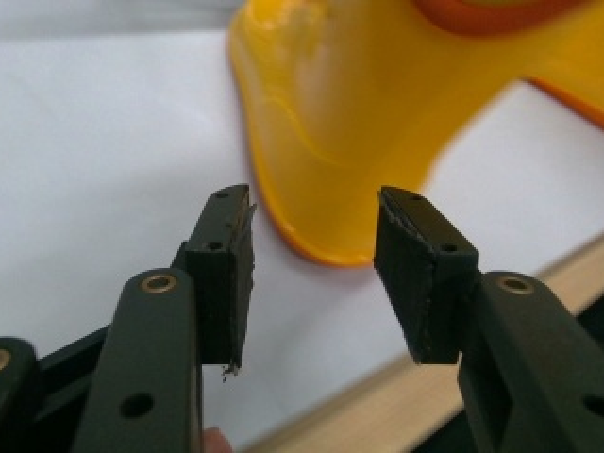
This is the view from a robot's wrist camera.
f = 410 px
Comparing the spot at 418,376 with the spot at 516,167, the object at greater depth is the spot at 516,167.
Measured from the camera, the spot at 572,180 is 0.29 m away.
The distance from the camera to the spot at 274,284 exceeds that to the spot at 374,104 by 0.04 m.
